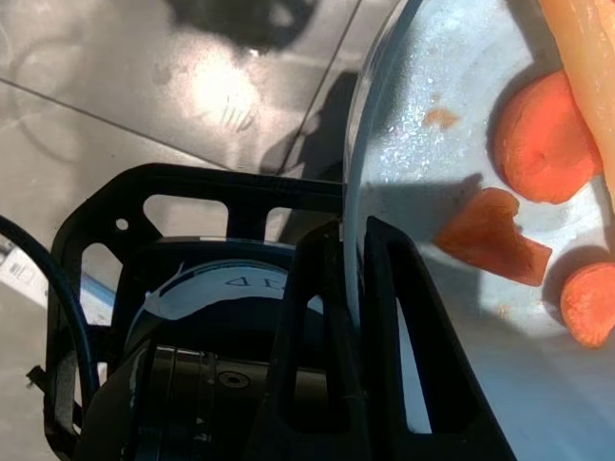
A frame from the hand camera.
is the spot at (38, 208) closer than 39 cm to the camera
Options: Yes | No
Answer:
No
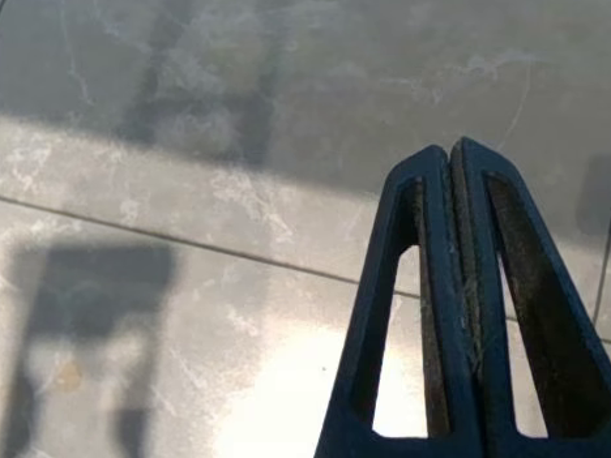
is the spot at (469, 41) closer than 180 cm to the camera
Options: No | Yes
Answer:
Yes
